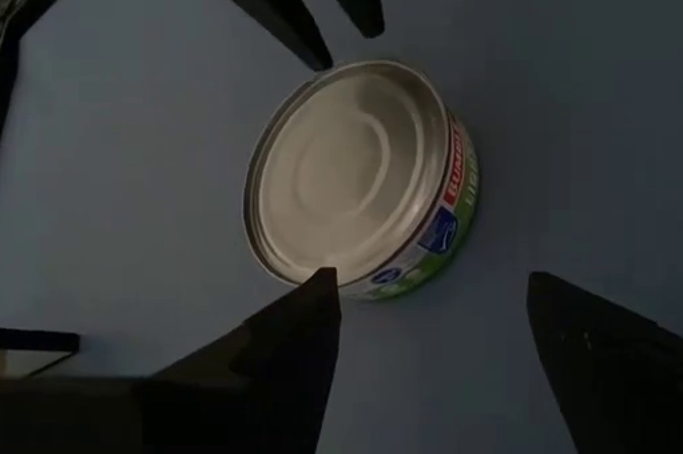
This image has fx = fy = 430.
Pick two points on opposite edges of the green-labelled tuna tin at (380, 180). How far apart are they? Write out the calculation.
Actual size: about 8.2 cm
Edges: (254, 152), (475, 202)
Size in the image = sqrt((475 - 254)^2 + (202 - 152)^2) = 227 px
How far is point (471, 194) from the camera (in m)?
0.148
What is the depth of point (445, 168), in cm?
12.8
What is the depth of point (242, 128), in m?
0.240
